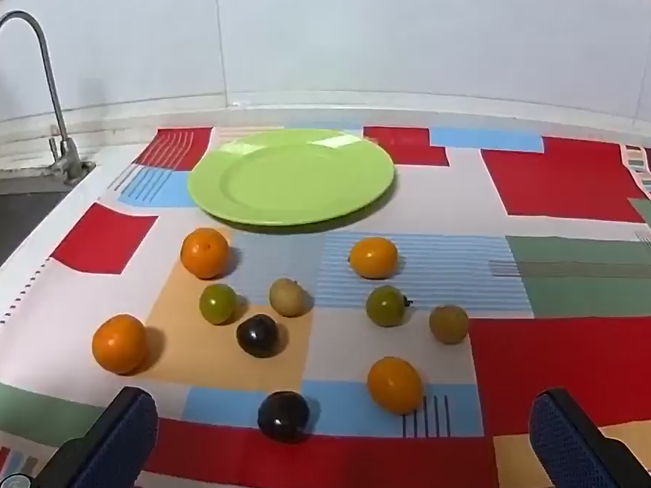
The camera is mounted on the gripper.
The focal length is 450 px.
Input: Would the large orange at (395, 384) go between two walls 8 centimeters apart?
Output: Yes
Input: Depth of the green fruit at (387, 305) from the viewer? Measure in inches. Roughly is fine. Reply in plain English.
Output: The range from the camera to the green fruit at (387, 305) is 12 inches.
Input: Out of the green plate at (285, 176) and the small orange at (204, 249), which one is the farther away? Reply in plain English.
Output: Ranking the green plate at (285, 176) and the small orange at (204, 249) by depth, the farther comes out as the green plate.
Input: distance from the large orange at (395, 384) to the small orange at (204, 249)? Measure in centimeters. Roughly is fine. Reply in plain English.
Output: The 3D distance between the large orange at (395, 384) and the small orange at (204, 249) comes to 18 centimeters.
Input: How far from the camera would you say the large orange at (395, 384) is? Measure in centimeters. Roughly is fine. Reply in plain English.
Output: The large orange at (395, 384) sits 25 centimeters from the camera.
